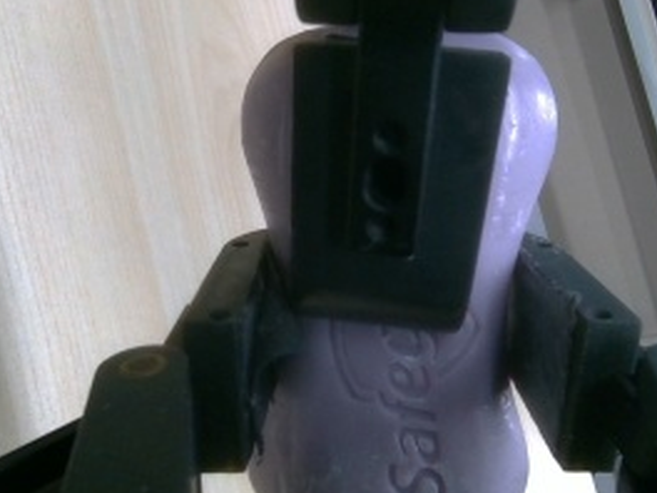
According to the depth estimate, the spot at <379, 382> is 8.2 cm from the camera.
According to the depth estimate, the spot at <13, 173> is 17.1 cm from the camera.
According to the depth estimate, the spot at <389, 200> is 6.8 cm from the camera.
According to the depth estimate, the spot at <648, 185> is 171.0 cm from the camera.
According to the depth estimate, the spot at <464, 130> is 6.6 cm from the camera.
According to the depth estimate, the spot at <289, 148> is 7.6 cm from the camera.
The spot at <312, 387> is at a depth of 8.3 cm.
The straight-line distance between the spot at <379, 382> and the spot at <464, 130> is 3.9 cm.
